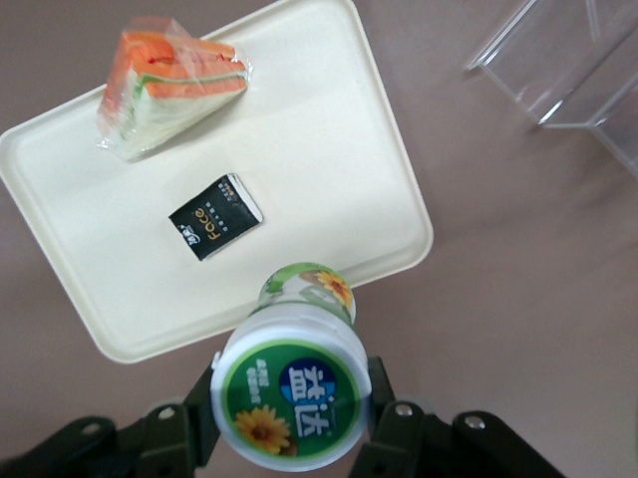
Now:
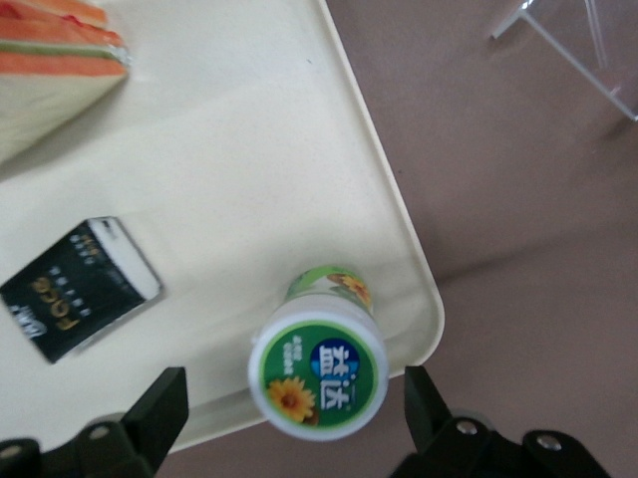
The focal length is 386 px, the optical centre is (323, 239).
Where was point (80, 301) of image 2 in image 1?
[222, 222]
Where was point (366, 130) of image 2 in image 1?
[390, 124]
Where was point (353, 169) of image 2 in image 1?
[381, 147]
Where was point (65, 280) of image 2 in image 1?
[214, 210]
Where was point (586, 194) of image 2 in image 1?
[518, 164]
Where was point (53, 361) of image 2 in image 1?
[201, 259]
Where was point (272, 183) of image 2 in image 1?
[333, 155]
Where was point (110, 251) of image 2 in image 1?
[239, 193]
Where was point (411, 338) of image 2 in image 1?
[412, 249]
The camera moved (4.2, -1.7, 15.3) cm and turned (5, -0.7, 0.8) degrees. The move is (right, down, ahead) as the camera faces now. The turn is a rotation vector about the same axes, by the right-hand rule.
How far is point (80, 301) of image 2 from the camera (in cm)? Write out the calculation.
Match in image 1: (222, 222)
Lens distortion: small
Corrected for the turn = (222, 222) rotated by (-5, 0.7, -0.8) degrees = (227, 257)
Disparity in x = 227 − 80 = 147 px
Pixels from centre = 227 − 323 = -96 px
Depth = (focal length × move right − pixels from centre × move ahead) / disparity = (386 × 4.2 − (-96) × 15.3) / 147 = (1621.2 − (-1468.8)) / 147 = 3090 / 147 = 21.0 cm
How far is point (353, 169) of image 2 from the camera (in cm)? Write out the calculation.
Match in image 1: (381, 147)
Lens distortion: small
Corrected for the turn = (381, 147) rotated by (-5, 0.7, -0.8) degrees = (384, 181)
Disparity in x = 384 − 353 = 31 px
Pixels from centre = 384 − 323 = 61 px
Depth = (focal length × move right − pixels from centre × move ahead) / disparity = (386 × 4.2 − 61 × 15.3) / 31 = (1621.2 − 933.3) / 31 = 687.9 / 31 = 22.2 cm
